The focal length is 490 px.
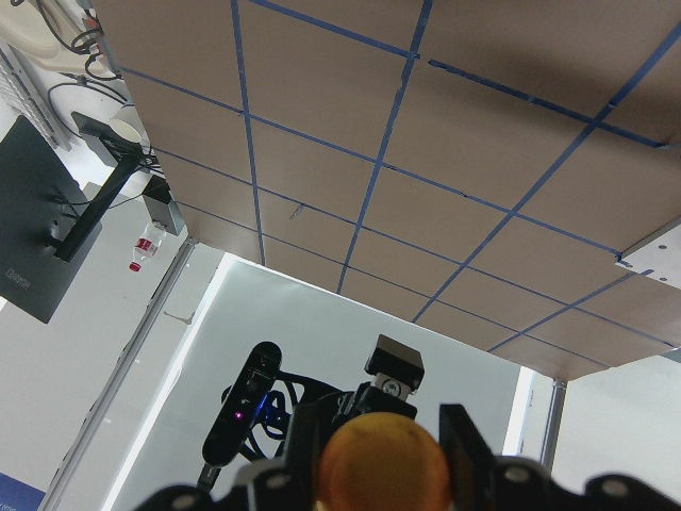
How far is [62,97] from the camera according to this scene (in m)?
1.168

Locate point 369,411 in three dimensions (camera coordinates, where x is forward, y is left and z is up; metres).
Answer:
(0.233, -0.013, -0.073)

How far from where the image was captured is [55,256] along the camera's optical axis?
118.6 centimetres

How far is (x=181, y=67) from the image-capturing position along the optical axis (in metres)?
0.788

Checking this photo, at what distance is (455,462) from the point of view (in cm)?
13.7

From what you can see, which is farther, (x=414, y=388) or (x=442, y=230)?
(x=442, y=230)

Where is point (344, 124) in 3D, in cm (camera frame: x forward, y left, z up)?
(77.1, -0.2, 20.5)

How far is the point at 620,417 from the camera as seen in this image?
7.475ft

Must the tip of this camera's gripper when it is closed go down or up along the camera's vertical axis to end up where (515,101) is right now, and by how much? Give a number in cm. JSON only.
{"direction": "up", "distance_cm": 25.0}

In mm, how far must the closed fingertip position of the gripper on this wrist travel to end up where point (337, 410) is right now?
128

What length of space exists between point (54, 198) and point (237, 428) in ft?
3.498

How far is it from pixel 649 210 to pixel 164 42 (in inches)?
29.69

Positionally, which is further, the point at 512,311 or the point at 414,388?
the point at 512,311

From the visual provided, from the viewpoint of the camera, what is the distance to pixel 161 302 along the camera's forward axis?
1.407 m

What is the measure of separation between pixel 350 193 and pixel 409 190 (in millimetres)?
130

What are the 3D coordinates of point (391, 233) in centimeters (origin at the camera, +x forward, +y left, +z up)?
(103.7, -10.1, 4.6)

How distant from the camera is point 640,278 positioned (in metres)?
0.862

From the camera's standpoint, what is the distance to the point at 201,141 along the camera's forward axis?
0.968m

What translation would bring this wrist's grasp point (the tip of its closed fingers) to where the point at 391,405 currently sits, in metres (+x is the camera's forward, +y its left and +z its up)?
(0.079, -0.012, -0.015)

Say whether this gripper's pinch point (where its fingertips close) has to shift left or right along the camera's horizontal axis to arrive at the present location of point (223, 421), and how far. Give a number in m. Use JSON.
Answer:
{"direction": "left", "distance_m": 0.093}

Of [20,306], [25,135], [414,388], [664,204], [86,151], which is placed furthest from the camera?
[86,151]

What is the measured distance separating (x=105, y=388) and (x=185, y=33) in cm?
98.0

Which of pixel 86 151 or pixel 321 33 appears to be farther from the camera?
pixel 86 151

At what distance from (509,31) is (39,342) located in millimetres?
2577

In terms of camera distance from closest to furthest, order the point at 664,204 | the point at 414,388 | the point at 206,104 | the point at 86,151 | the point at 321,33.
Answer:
the point at 414,388 → the point at 321,33 → the point at 664,204 → the point at 206,104 → the point at 86,151

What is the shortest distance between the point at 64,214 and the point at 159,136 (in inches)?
16.00

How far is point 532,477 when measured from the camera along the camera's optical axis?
0.110 meters
